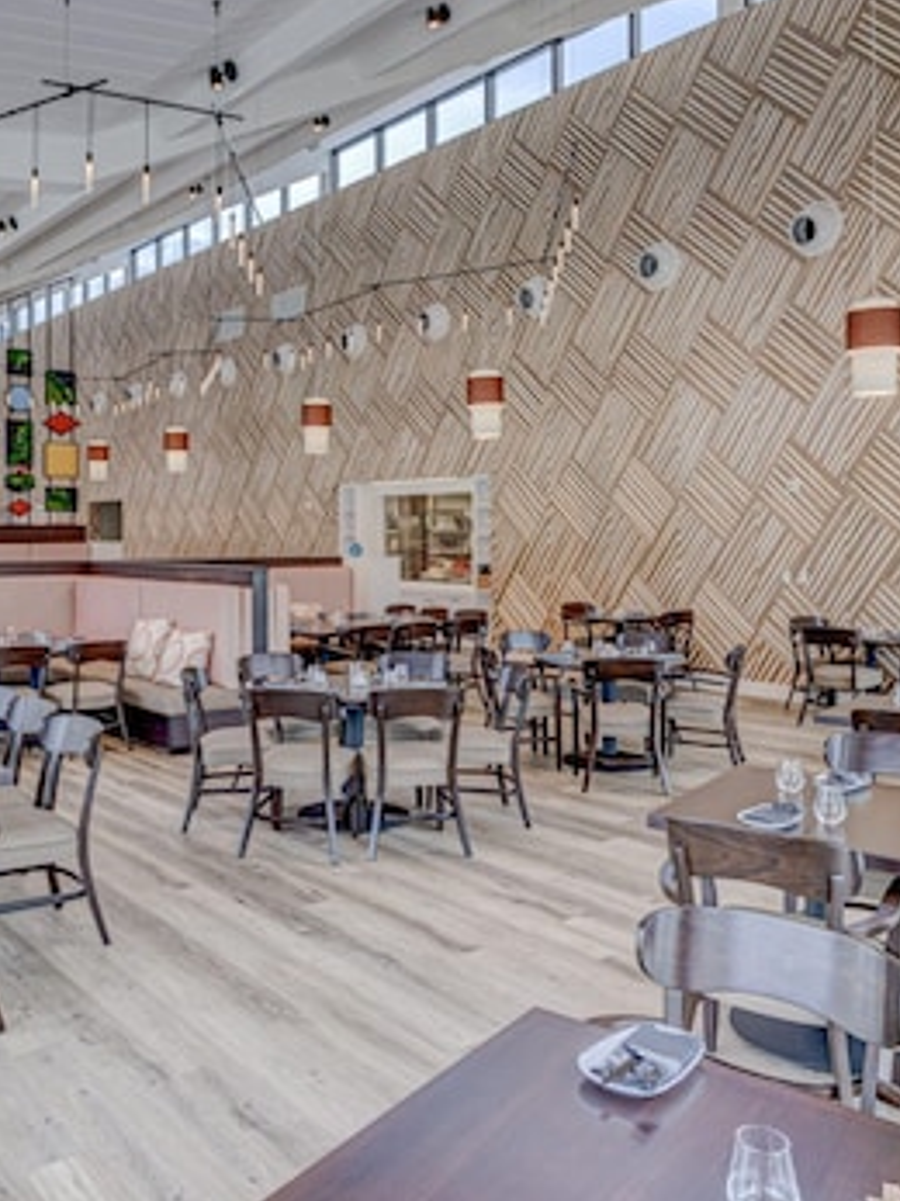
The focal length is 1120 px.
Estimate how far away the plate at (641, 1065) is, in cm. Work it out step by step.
Edges: (577, 1059), (703, 1059)
True span ≈ 19.6 cm
Span in pixels = 703 - 577 = 126 px
Distance from the camera = focal length · true span / span in pixels = 1120 · 19.6 / 126 = 174.2 cm
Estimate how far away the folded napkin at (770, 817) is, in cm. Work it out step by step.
Edges: (738, 813), (803, 821)
True span ≈ 19.2 cm
Span in pixels = √((803 - 738)² + (821 - 813)²) = 65 px
Distance from the camera = focal length · true span / span in pixels = 1120 · 19.2 / 65 = 330.8 cm
